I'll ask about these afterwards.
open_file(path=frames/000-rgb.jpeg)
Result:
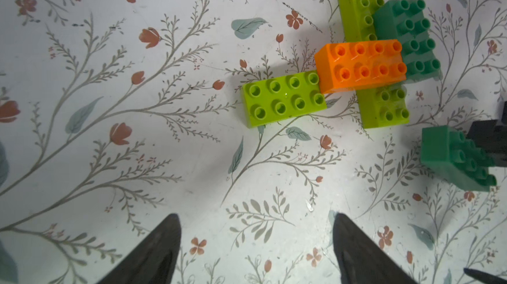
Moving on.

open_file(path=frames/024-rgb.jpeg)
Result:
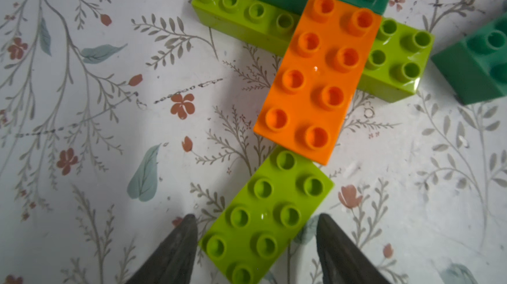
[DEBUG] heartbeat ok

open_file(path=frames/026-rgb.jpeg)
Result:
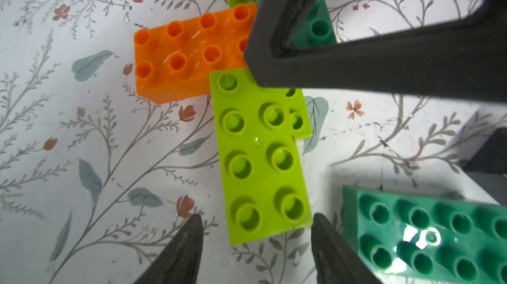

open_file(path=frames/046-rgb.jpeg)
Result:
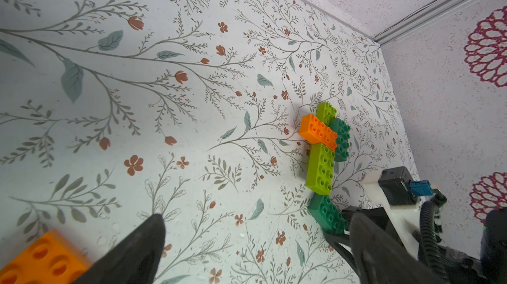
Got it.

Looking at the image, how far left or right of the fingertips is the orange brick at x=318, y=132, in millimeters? Looks like 92 millimeters to the right.
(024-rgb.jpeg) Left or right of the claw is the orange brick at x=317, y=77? Right!
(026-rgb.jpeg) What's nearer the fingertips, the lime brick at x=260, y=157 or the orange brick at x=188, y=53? Go with the lime brick.
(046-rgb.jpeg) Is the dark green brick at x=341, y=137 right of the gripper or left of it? It's right for the dark green brick at x=341, y=137.
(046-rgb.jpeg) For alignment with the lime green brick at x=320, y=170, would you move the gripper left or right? Right, I think.
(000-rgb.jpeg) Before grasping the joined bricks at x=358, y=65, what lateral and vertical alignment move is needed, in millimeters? Just 78 millimeters to the right and 51 millimeters up.
